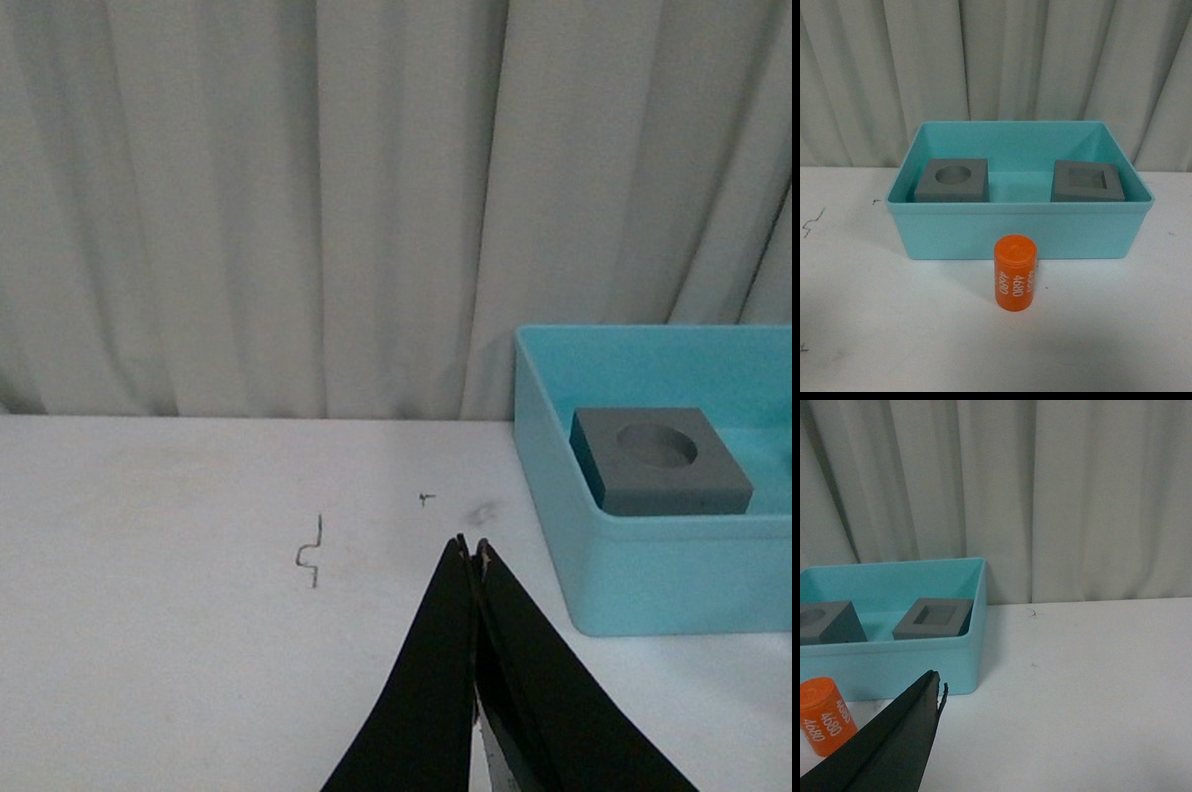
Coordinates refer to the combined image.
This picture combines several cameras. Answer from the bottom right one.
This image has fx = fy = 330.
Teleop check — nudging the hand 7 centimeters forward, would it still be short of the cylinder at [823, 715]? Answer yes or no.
Yes.
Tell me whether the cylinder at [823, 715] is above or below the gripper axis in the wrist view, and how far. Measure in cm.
Down by 20.1 centimeters.
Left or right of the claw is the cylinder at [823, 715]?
Left.
